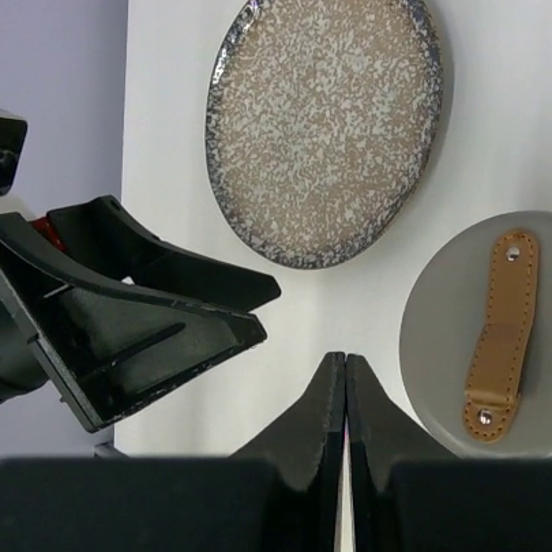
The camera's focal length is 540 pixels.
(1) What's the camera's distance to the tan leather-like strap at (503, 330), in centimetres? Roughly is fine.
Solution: 20
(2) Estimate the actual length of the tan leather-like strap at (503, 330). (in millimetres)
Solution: 83
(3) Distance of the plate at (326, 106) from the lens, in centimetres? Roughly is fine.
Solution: 46
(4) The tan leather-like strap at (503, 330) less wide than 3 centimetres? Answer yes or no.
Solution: Yes
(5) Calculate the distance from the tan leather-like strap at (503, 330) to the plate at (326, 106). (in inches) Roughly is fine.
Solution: 13
